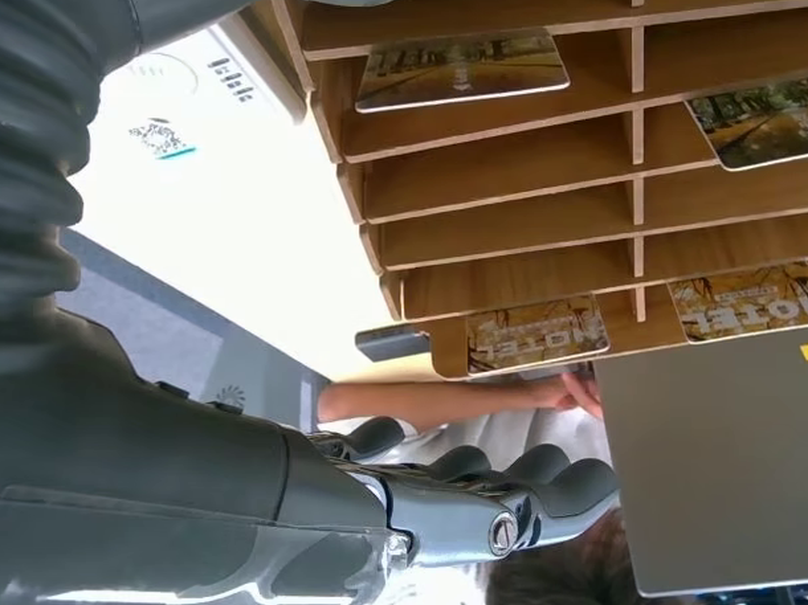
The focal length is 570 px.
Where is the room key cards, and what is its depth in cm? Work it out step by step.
Location: (462, 69)
Edge pixels: (361, 79), (560, 56)
Span in pixels = sqrt((560 - 361)^2 + (79 - 56)^2) = 200 px
True span: about 5.4 cm
Distance from the camera = focal length * true span / span in pixels = 570 * 5.4 / 200 = 15.4 cm
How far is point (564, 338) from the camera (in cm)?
21.8
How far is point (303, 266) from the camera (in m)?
0.416
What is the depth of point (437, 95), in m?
0.142
